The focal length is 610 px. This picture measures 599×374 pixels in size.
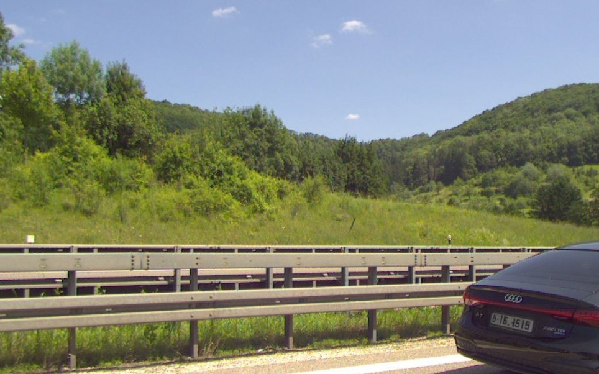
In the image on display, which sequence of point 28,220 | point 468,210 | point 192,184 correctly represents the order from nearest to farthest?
point 28,220 → point 192,184 → point 468,210

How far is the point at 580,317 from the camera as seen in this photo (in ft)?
14.9

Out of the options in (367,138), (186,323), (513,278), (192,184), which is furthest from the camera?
(367,138)

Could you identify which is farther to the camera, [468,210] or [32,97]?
[468,210]

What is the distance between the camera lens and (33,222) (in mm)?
27270

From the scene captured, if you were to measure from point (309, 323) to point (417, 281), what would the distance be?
8.88 feet

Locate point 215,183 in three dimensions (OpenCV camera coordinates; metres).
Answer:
(-4.85, -0.18, 35.63)

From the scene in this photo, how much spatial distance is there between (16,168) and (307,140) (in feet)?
153

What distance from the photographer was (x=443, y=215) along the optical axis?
136ft

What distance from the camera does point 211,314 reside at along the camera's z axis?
6.86 metres

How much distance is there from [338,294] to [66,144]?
93.3 feet

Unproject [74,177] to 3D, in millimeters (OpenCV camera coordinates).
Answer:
(-11007, -404, 30104)

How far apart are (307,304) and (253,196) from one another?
93.1 feet

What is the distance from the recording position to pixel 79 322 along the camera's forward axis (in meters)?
6.13

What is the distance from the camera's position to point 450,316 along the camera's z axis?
5.18 metres

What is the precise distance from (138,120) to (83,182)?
18894mm

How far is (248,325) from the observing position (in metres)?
7.95

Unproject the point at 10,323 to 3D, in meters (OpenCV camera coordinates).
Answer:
(-2.77, 1.26, 5.83)

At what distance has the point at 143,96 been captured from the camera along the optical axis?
170 ft

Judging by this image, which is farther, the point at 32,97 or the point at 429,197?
the point at 429,197

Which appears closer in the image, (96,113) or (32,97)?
(32,97)

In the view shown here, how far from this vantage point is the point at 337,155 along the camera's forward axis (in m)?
73.5

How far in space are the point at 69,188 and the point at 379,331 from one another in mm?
26887
